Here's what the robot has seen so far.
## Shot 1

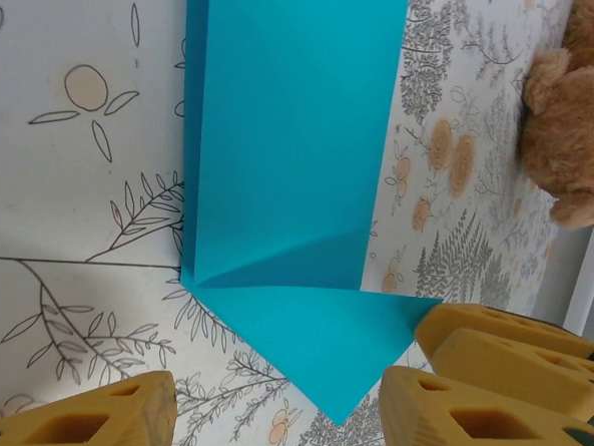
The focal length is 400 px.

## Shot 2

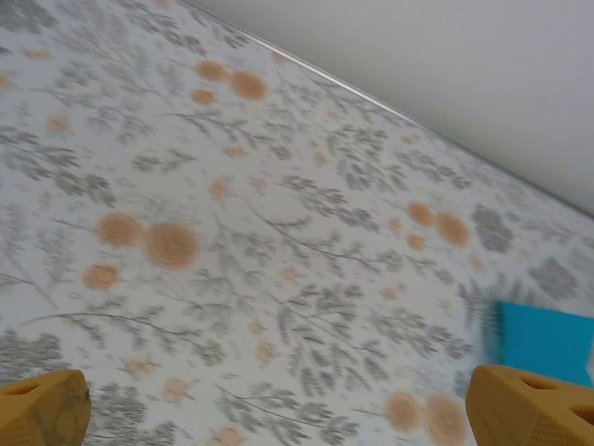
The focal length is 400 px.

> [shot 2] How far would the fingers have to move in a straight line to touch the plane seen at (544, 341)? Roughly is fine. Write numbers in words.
thirty-five centimetres
